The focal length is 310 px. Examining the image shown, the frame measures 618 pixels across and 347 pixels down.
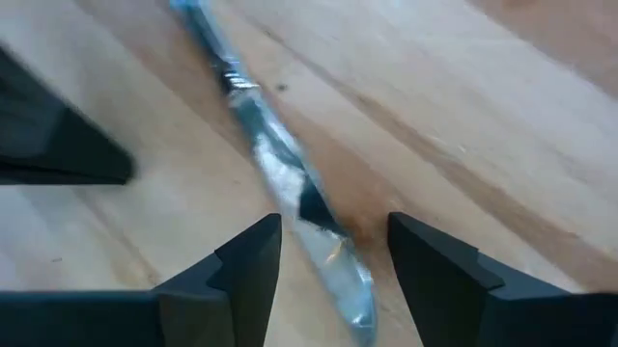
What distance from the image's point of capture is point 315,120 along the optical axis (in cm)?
11.8

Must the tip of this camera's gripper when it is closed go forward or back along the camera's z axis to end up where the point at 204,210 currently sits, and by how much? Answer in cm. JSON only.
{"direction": "forward", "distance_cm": 3.6}

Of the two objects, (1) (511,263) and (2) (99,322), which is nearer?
(2) (99,322)

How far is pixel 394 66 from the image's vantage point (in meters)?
0.10

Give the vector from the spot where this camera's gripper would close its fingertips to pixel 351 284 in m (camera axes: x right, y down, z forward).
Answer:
(0.006, 0.025, 0.014)

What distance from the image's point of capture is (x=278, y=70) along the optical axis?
0.392 feet

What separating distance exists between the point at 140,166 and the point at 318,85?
10.0 cm

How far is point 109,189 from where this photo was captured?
0.546ft

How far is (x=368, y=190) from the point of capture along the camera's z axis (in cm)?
11.5

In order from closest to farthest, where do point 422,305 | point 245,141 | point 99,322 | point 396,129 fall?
point 99,322 < point 422,305 < point 396,129 < point 245,141

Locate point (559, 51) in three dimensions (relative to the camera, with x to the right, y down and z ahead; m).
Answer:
(0.071, -0.035, 0.088)

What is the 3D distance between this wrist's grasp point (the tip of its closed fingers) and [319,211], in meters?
0.02

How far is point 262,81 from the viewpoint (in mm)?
123

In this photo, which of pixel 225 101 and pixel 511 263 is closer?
pixel 511 263

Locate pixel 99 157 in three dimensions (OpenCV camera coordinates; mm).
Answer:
(-96, -8, 142)

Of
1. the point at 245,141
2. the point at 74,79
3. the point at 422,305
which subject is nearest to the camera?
the point at 422,305

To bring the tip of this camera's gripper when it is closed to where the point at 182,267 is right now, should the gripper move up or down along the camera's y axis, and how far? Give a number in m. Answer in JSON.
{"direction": "down", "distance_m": 0.028}

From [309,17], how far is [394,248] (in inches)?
3.35

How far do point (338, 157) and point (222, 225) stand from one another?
0.209 feet

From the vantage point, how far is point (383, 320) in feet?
0.40

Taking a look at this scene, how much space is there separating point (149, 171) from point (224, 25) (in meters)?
0.08

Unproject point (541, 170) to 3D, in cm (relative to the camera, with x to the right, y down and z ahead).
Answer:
(7.0, -0.2, 9.4)

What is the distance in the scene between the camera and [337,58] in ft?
0.36

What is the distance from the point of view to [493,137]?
97 millimetres

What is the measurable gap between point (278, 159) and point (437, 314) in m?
0.08

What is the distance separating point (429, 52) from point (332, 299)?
0.10 metres
